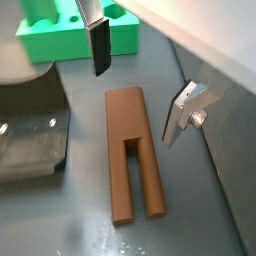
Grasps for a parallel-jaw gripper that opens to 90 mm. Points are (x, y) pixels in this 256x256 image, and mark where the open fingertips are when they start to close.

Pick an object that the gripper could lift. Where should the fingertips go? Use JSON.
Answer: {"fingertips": [[101, 153], [159, 143]]}

